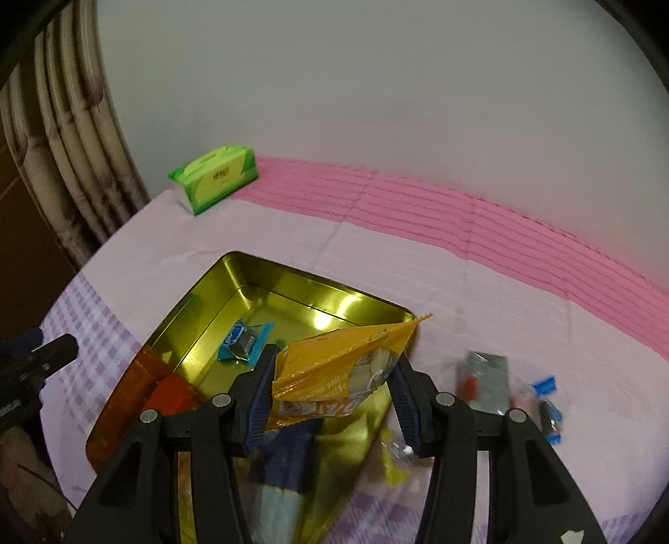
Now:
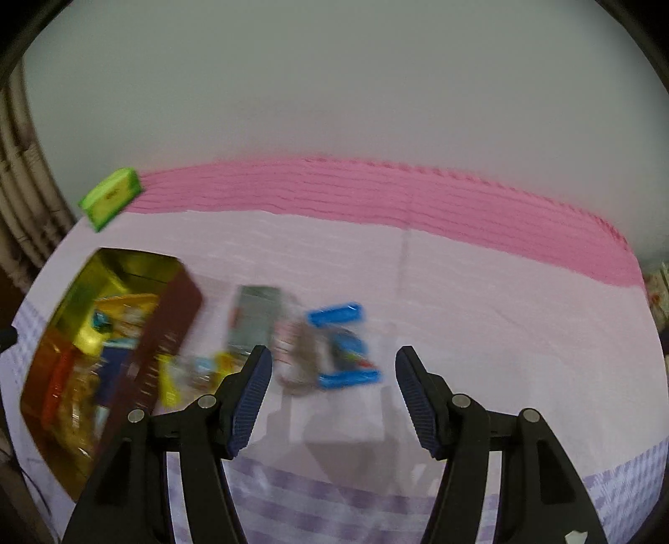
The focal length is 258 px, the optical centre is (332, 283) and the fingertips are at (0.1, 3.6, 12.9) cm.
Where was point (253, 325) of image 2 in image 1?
[492, 397]
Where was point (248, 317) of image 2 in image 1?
[484, 388]
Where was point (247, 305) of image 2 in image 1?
[479, 374]
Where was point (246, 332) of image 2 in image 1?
[487, 404]
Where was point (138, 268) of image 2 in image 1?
[285, 287]
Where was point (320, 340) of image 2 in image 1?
[537, 410]
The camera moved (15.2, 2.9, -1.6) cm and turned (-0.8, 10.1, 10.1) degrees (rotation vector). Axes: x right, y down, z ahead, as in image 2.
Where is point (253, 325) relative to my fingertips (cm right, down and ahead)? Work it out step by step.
Match in image 1: (492, 397)
Lens distortion: too large to triangulate
Depth: about 17.5 cm
Right of the camera: about -5.6 cm
Down from the camera: about 2.9 cm
From the fingertips = (right, down, depth) - fingertips = (-5.6, 2.9, 17.5) - (0.1, 3.6, 12.9) = (-5.7, -0.7, 4.6) cm
Would the fingertips close on that exact spot? no
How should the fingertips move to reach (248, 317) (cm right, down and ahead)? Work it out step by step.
Match in image 1: (484, 388)
Lens distortion: too large to triangulate
Depth: about 17.9 cm
Right of the camera: about -6.1 cm
Down from the camera: about 2.5 cm
From the fingertips = (right, down, depth) - fingertips = (-6.1, 2.5, 17.9) - (0.1, 3.6, 12.9) = (-6.2, -1.1, 5.0) cm
Would the fingertips close on that exact spot? no
